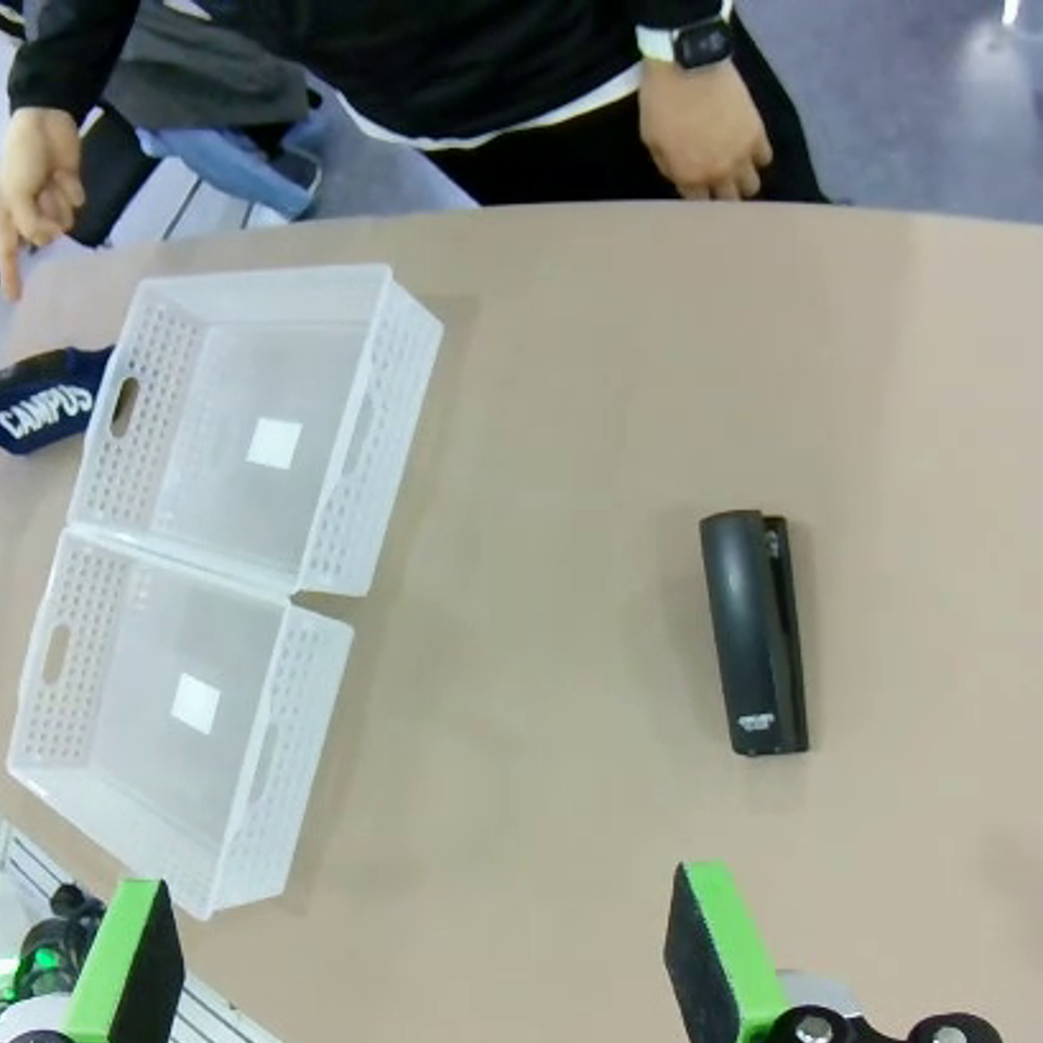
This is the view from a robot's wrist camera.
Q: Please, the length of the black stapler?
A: About 11.4 centimetres.
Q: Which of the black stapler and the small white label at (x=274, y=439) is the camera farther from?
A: The small white label.
